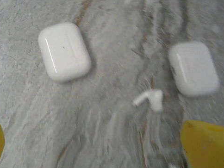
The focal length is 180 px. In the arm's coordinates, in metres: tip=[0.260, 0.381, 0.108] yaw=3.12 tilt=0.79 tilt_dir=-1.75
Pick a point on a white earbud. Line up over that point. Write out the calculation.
White earbud: at (155, 98)
Spot straight below the gripper: (78, 127)
Gap right in the picture ≈ 0.074 m
Gap up in the picture ≈ 0.026 m
Picture right, in the arm's axes = (cos(yaw), sin(yaw)) = (cos(3.12), sin(3.12)) = (-1.000, 0.022)
Picture up, in the arm's axes = (-sin(yaw), cos(yaw)) = (-0.022, -1.000)
Move = gap right · picture right + gap up · picture up = 0.074 · (-1.000, 0.022) + 0.026 · (-0.022, -1.000) = (-0.075, -0.024) m
New position = tip + move = (0.260, 0.381) + (-0.075, -0.024) = (0.185, 0.357) m
Distance to move = √((-0.075)² + (-0.024)²) = 0.079 m
Lined up to begin with (within 0.02 m)? 0.079 ≥ 0.02, so no
